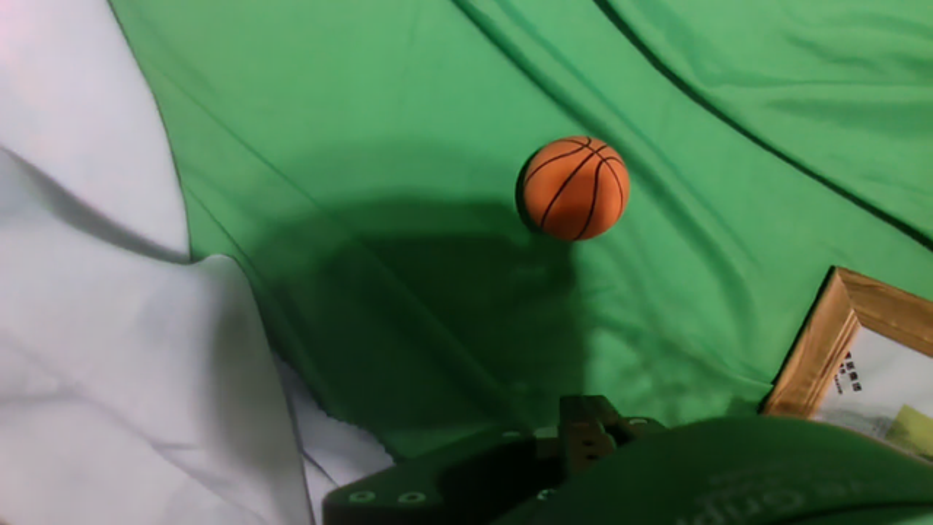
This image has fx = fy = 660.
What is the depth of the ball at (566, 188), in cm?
36.6
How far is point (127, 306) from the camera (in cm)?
30.6
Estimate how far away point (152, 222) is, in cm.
37.5
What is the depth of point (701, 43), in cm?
39.4
